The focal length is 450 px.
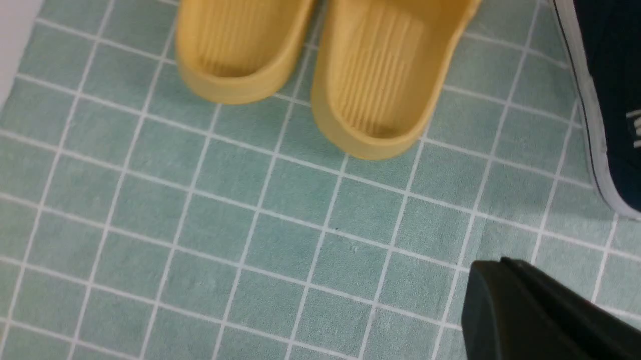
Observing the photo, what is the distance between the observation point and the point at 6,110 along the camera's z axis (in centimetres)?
31.7

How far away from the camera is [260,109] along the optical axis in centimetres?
31.8

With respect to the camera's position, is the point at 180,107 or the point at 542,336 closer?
the point at 542,336

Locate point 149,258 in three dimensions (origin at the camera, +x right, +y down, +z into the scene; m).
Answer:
(-0.119, 0.050, 0.312)

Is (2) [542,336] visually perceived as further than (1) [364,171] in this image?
No

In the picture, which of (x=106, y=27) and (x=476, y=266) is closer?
(x=476, y=266)

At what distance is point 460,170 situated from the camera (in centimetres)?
31.5

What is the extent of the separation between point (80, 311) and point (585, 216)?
13.86 inches

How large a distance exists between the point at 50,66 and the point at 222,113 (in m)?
0.12

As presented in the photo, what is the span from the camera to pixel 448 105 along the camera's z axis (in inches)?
12.50

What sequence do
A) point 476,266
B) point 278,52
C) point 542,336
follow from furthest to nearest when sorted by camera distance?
point 278,52
point 476,266
point 542,336

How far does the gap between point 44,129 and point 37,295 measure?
11.5 centimetres

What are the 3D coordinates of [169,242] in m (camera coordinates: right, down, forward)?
(-0.106, 0.039, 0.313)

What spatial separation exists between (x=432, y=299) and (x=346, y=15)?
201mm

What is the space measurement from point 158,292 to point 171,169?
0.09 meters

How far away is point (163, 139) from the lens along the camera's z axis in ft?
1.04

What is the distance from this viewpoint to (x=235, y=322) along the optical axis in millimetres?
311

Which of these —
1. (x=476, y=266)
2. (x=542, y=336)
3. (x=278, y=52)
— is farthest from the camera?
(x=278, y=52)

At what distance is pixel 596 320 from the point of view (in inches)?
3.49

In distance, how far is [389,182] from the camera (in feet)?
1.03

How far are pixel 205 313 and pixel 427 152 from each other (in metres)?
0.19

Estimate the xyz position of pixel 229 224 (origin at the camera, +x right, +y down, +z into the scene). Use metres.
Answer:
(-0.065, 0.027, 0.313)

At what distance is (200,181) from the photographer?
314 mm
